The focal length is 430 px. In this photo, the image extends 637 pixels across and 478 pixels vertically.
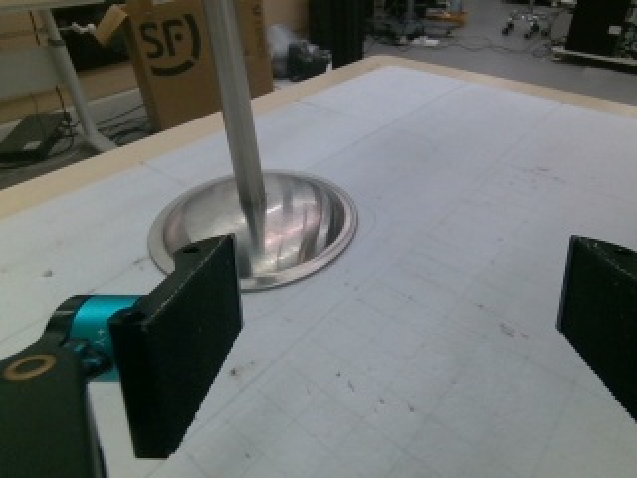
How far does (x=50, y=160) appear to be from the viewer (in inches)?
74.77

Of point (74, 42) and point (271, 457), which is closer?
point (271, 457)

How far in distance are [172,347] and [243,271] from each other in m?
0.205

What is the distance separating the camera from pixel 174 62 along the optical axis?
1.805 meters

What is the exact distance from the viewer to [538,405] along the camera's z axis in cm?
19.5

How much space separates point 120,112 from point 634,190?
8.417 feet

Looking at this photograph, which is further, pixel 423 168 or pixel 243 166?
pixel 423 168

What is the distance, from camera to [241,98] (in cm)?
26.7

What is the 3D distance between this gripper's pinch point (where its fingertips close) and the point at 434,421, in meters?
0.117

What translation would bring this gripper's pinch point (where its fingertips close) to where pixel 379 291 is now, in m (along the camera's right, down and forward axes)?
(0.017, 0.025, 0.151)

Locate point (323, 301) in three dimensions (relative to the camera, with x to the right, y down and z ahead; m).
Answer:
(0.004, 0.037, 0.259)

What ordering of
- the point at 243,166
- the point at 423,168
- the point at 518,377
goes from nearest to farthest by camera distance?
the point at 518,377 → the point at 243,166 → the point at 423,168

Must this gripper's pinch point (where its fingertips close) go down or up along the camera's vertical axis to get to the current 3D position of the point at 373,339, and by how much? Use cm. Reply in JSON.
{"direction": "down", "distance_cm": 4.7}

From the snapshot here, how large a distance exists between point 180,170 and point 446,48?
3338 mm

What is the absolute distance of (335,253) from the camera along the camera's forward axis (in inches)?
11.41

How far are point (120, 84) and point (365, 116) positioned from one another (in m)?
2.527

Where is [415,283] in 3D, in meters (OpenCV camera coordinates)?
(0.061, 0.028, 0.266)

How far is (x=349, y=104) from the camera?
1.676 feet

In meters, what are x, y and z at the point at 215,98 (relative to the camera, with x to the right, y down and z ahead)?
(-0.445, -0.617, 1.943)

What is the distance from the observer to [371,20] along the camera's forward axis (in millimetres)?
3576

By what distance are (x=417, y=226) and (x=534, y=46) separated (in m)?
3.609

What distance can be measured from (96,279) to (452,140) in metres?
0.333

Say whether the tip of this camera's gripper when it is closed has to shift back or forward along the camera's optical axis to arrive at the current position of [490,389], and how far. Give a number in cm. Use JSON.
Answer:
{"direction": "forward", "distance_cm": 9.2}

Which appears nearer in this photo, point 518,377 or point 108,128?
point 518,377

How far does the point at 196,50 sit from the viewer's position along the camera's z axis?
1818 millimetres

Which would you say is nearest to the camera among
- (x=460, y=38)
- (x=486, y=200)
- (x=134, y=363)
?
(x=134, y=363)

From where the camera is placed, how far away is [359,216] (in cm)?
32.9
